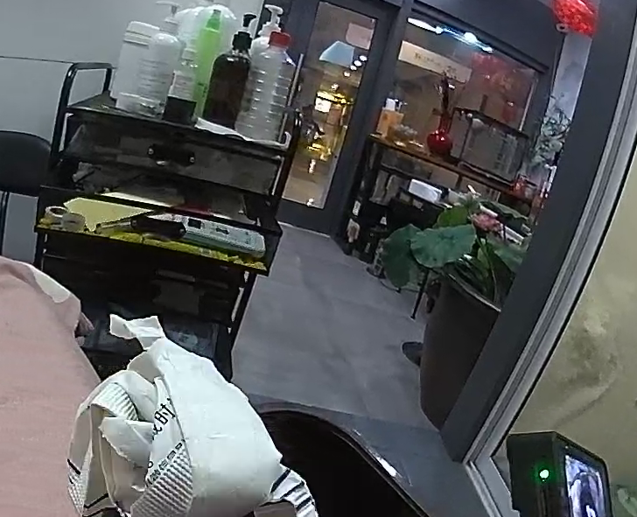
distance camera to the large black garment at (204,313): Not visible
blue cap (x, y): Blue cap not found
the crumpled printed paper wad at (179,449) camera depth: 9.4 centimeters
camera range to the black trolley at (171,221): 66.5 centimeters
